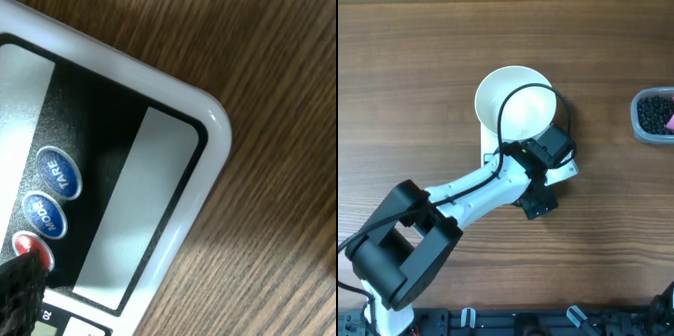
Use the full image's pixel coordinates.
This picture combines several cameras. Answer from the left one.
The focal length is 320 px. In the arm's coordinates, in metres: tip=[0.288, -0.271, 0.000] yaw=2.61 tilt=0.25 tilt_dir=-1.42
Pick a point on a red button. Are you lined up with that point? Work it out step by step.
Red button: at (30, 246)
Spot straight below the gripper: (204, 250)
Offset right in the picture ≈ -0.048 m
Offset up in the picture ≈ 0.008 m
Picture right, in the arm's axes = (cos(yaw), sin(yaw)) = (cos(2.61), sin(2.61)) = (-0.862, 0.507)
Picture up, in the arm's axes = (-sin(yaw), cos(yaw)) = (-0.507, -0.862)
Move = offset right × picture right + offset up × picture up = -0.048 × (-0.862, 0.507) + 0.008 × (-0.507, -0.862) = (0.037, -0.031) m
Target = tip + move = (0.288, -0.271) + (0.037, -0.031) = (0.325, -0.302) m
Length of the move = √(0.037² + (-0.031)²) = 0.048 m
Lined up (within 0.02 m)? 0.048 ≥ 0.02, so no
